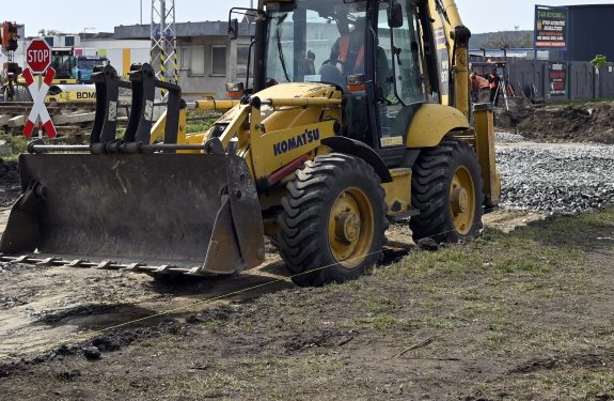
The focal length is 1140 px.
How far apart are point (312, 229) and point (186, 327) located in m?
1.83

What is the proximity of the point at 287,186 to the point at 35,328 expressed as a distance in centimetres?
248

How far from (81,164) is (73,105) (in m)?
20.8

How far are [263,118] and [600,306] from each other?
341 cm

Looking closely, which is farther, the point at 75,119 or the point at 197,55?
the point at 197,55

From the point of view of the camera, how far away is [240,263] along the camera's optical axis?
8.61 metres

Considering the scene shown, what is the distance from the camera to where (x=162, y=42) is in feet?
105

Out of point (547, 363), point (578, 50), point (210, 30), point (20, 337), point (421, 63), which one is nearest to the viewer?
point (547, 363)

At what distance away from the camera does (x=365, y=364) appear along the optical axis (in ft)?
21.8

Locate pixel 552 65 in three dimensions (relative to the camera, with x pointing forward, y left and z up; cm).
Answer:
(5702, -1239, 679)

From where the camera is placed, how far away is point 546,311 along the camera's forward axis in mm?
8024

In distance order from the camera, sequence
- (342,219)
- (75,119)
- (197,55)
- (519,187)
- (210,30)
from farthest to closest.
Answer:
(210,30)
(197,55)
(75,119)
(519,187)
(342,219)

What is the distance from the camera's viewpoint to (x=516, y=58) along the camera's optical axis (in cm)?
6037

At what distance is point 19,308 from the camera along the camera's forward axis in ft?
29.1

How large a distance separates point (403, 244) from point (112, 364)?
18.4ft

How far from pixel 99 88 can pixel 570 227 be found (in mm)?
5415

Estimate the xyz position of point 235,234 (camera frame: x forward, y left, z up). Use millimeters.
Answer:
(8590, 531, -254)

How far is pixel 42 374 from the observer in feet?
21.5

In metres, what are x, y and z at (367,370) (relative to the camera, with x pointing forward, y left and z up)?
(6.51, -0.35, -0.96)

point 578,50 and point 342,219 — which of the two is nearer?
point 342,219

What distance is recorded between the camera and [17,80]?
39497mm

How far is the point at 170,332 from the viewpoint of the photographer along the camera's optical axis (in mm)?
7626

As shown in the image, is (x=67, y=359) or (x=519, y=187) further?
(x=519, y=187)
